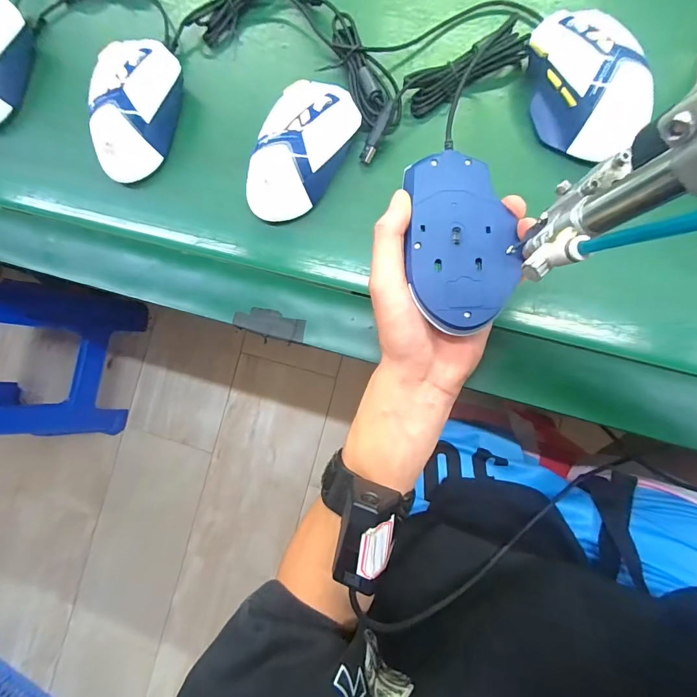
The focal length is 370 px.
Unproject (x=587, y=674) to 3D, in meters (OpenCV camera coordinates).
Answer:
(0.164, 0.224, 0.257)

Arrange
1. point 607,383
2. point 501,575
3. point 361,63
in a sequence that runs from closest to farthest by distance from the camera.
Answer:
point 607,383 → point 361,63 → point 501,575

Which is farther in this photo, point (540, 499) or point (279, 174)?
point (540, 499)

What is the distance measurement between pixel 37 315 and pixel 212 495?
68.2 centimetres

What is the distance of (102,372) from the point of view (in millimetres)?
1084

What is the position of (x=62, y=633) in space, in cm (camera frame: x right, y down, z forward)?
(-96.9, 96.7, 126.9)

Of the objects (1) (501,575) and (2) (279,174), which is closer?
(2) (279,174)

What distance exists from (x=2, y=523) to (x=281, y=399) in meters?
1.12

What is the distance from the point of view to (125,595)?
1248 mm

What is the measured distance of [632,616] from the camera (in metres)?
0.30

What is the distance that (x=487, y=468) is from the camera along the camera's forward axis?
0.46 m

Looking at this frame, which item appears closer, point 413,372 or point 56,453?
point 413,372

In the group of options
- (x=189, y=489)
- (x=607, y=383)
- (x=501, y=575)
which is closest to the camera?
(x=607, y=383)

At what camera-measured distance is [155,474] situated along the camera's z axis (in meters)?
1.20

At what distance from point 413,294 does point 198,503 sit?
3.872 ft

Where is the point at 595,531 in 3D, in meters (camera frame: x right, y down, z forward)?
(0.276, 0.205, 0.418)

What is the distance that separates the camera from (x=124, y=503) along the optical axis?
123.7 centimetres

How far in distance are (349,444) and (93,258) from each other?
0.29 meters

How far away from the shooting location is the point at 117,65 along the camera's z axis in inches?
12.89

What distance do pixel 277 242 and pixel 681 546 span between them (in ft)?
1.82

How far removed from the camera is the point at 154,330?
1181mm

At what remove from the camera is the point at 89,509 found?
1.25m

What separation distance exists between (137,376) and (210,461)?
0.36m
